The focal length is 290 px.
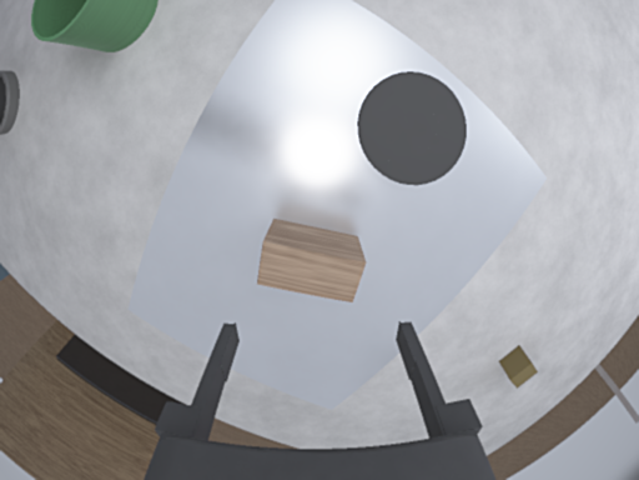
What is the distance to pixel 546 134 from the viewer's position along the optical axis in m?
0.217

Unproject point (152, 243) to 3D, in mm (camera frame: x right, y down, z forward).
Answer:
(-174, 3, 264)

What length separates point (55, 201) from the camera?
0.244 m

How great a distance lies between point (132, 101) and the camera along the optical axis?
20.8 cm

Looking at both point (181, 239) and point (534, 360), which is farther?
point (534, 360)

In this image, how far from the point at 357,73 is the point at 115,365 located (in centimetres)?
151.2

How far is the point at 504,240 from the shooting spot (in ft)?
0.864

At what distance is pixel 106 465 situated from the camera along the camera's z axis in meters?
0.663

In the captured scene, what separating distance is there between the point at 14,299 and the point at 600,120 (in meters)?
2.776

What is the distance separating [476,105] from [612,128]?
0.227 meters

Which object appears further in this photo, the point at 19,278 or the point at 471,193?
the point at 19,278

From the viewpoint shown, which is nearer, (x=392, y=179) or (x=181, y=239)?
(x=392, y=179)

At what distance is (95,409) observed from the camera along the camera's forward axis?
0.827 metres

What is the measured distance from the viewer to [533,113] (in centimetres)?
20.9

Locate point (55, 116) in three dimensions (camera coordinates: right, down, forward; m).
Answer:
(-0.300, -0.140, 0.205)

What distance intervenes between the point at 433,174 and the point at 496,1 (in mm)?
193

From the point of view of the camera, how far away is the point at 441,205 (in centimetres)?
24.9

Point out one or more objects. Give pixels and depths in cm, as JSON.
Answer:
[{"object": "cube", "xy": [518, 366], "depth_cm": 30.5}, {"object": "mug", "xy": [95, 25], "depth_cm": 12.6}, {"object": "coaster", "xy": [412, 128], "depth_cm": 21.8}, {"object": "block", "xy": [311, 260], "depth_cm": 21.1}]
